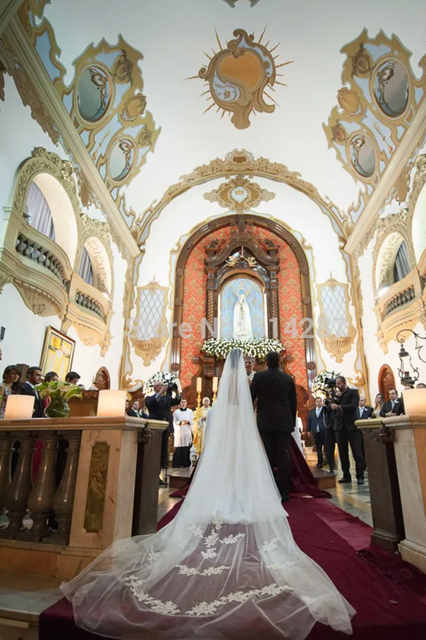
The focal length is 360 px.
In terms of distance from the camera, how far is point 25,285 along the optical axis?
21.3 feet

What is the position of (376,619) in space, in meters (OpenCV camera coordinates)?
(0.68, 1.25, 1.37)

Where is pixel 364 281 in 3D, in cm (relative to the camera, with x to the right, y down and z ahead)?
(458, -111, 1047)

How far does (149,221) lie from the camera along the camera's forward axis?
39.7 ft

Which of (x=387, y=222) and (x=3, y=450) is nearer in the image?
(x=3, y=450)

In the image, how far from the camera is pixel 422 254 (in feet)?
23.4

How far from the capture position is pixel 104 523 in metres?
2.06

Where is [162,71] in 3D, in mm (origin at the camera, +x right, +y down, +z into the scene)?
(-1161, -5894, 8960)

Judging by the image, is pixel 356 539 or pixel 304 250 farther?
pixel 304 250

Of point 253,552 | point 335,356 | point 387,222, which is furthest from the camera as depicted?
point 335,356

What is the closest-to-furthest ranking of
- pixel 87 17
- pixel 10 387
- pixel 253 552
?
pixel 253 552 < pixel 10 387 < pixel 87 17

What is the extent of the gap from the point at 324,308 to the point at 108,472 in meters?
10.4

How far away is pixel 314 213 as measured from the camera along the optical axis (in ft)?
39.7

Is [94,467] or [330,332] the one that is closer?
[94,467]

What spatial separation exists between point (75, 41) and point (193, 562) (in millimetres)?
9100

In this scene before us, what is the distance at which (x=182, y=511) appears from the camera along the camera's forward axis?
8.83ft

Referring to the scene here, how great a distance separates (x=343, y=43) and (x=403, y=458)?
30.6ft

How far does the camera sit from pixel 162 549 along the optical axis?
85.9 inches

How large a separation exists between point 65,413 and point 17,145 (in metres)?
5.61

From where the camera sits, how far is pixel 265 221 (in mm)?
12896

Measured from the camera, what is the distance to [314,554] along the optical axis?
2203 mm

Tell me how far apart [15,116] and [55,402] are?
5.83 metres

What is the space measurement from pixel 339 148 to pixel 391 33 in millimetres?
2861
